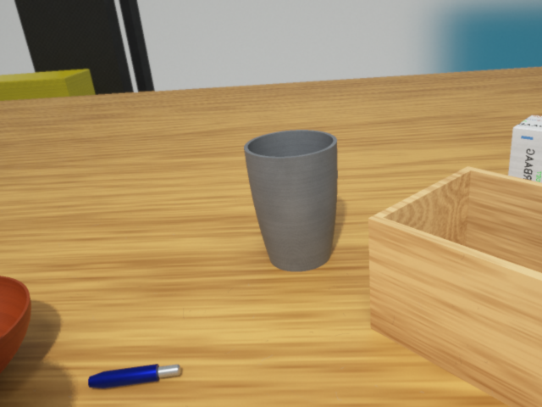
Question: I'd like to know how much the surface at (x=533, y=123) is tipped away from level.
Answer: ~0 degrees

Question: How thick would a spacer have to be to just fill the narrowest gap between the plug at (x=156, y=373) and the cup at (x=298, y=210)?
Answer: ~0.103 m

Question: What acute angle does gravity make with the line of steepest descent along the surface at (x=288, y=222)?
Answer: ~6 degrees

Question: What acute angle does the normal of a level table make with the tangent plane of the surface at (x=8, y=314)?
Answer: ~37 degrees

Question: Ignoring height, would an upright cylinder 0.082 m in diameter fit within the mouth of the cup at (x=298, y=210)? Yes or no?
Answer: no

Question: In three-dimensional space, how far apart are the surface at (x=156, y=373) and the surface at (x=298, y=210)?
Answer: ~0.123 m

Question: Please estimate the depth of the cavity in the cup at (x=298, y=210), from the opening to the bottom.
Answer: ~0.080 m

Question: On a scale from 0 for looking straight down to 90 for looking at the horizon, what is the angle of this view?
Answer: ~66 degrees

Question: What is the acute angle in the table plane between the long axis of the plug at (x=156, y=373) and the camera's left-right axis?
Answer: ~3 degrees

